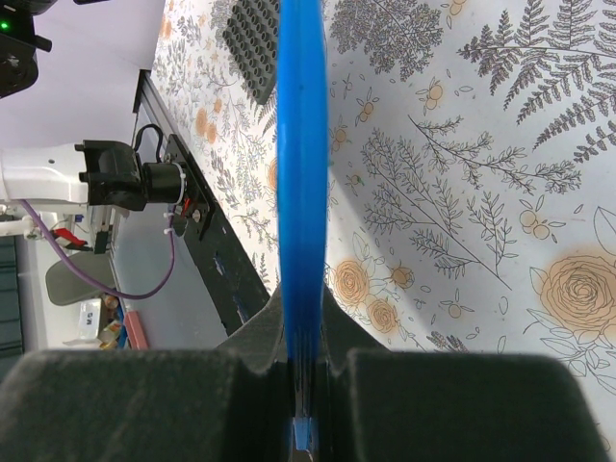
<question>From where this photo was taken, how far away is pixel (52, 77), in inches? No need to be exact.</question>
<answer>That's 27 in.</answer>
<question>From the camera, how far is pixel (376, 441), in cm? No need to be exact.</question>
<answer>Its depth is about 3 cm.</answer>
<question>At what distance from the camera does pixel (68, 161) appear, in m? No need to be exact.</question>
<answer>Around 0.47 m.</answer>
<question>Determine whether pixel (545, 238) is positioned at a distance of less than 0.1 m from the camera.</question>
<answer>no</answer>
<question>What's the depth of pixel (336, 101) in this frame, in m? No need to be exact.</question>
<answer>It's roughly 0.33 m from the lens.</answer>
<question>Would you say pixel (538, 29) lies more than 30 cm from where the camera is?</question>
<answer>no</answer>
